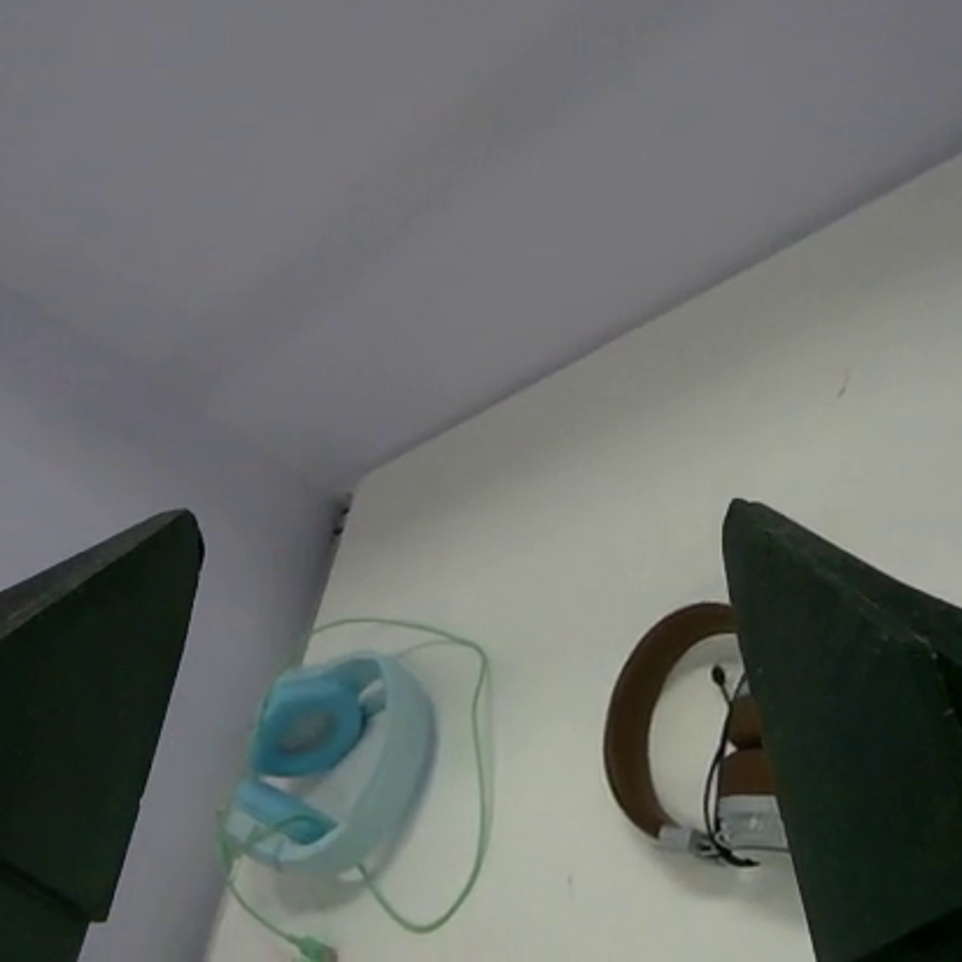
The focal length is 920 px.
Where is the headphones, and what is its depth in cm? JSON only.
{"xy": [324, 706], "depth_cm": 81.7}
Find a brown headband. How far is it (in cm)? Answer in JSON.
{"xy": [690, 625], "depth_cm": 60.7}
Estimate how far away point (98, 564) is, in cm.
11.6
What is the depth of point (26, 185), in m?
0.89
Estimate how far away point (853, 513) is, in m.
0.59
